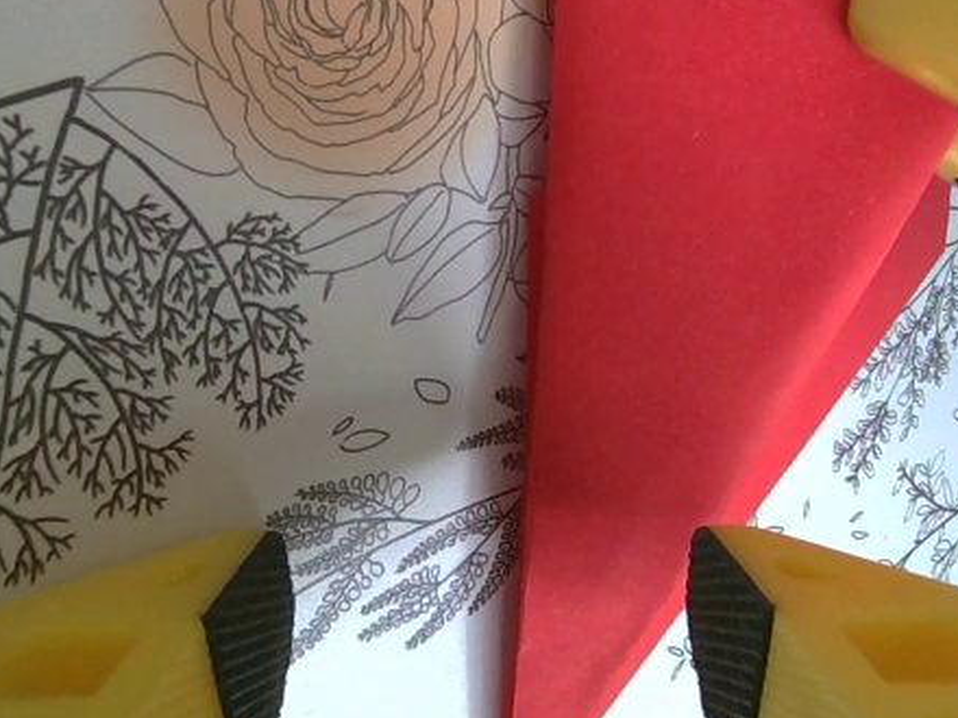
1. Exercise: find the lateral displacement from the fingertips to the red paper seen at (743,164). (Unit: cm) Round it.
3 centimeters right
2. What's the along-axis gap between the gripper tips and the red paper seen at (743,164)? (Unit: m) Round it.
0.03 meters
